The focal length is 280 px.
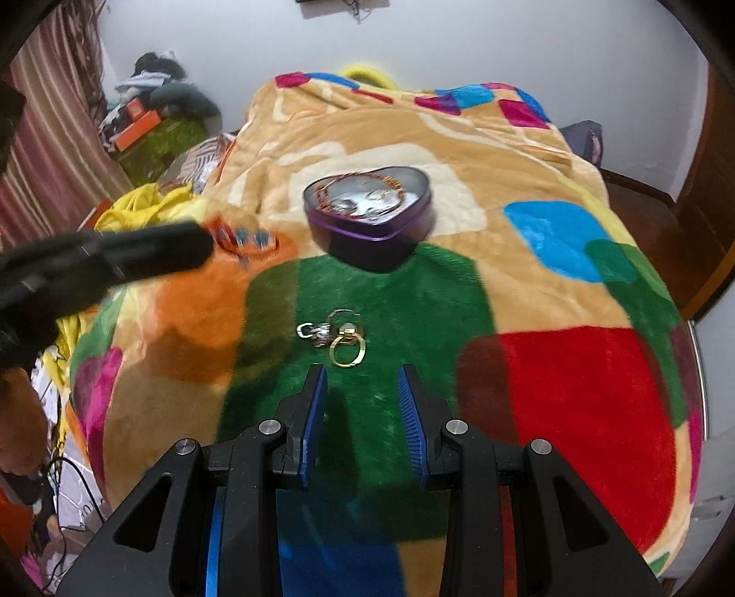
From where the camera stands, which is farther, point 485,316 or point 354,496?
point 485,316

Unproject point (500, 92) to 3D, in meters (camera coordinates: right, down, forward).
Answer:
(0.349, -0.515, 0.483)

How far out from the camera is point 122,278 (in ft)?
0.229

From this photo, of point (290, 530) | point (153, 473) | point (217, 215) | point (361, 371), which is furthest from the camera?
point (217, 215)

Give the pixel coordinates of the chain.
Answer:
[243, 239]

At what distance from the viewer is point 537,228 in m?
0.187

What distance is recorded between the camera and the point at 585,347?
0.118m

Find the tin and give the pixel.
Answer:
[367,216]

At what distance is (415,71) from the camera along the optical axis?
988 mm

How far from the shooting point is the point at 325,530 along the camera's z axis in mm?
91

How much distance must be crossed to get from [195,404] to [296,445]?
92 millimetres

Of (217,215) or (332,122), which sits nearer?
(217,215)

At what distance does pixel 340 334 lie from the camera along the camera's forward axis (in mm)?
157

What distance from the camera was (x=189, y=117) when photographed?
121.0 centimetres

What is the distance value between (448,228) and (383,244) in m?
0.066

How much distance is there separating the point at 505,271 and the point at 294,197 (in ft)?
0.679

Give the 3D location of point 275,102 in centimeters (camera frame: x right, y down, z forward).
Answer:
(-19.6, -48.1, 53.3)

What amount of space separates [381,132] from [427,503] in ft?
1.171

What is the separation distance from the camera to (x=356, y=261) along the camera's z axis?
18.8 centimetres
